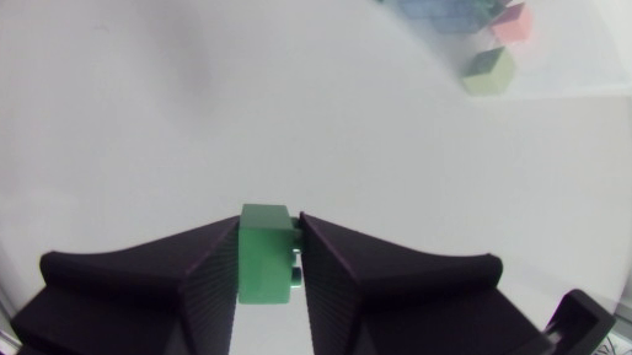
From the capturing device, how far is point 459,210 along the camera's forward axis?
0.608 feet

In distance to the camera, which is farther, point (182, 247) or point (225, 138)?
point (225, 138)

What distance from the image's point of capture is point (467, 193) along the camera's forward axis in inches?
7.30

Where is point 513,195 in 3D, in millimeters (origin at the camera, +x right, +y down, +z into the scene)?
(167, 20, 192)

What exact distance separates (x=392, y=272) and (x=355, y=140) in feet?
0.42

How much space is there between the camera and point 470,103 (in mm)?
181

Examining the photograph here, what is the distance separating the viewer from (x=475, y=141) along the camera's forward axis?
18.4cm

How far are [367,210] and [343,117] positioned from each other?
61mm

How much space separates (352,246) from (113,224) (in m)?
0.17

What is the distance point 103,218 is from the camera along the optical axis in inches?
6.12

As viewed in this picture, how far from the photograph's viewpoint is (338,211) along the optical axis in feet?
0.57

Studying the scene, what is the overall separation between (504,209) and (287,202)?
0.577 ft

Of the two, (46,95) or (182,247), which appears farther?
(46,95)

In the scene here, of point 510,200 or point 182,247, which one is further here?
point 510,200

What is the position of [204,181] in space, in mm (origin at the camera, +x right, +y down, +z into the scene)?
(-68, 3, 163)

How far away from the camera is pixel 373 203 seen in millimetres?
176

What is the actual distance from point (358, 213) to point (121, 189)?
0.16m

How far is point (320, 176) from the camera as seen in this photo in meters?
0.17

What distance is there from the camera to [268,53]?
16.2 cm

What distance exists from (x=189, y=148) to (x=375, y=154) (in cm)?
11.7

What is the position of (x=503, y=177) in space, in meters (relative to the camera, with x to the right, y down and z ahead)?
(0.152, 0.004, 0.189)
